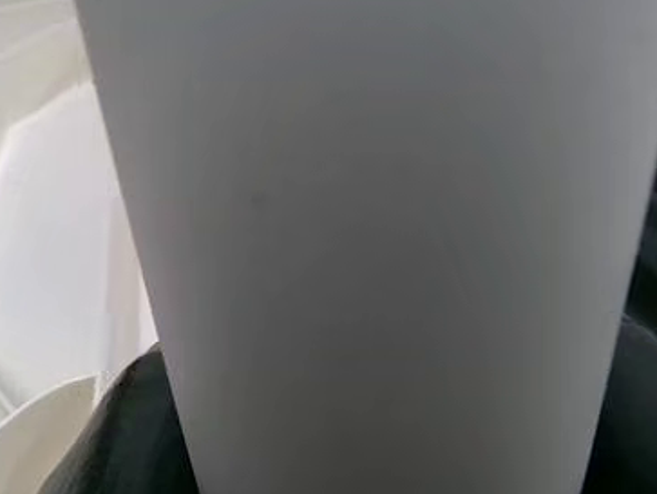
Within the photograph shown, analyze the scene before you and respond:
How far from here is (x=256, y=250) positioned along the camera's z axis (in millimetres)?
51

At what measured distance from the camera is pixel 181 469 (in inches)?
2.37

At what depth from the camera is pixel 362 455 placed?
53mm

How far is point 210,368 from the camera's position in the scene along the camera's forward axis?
5.3 centimetres

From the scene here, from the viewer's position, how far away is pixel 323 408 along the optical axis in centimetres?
5.2

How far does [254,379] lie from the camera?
0.052 m

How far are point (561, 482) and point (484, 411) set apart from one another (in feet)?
0.035

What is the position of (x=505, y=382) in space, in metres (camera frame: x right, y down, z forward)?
(0.012, 0.010, 0.051)

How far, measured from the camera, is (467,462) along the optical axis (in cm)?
5.3

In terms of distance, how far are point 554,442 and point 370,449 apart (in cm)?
1.4

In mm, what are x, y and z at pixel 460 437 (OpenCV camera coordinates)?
(9, 14, 52)

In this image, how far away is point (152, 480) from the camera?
5.8 cm

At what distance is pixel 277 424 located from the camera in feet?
0.174

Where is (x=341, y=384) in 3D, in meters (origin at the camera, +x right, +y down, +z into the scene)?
(0.001, 0.010, 0.051)
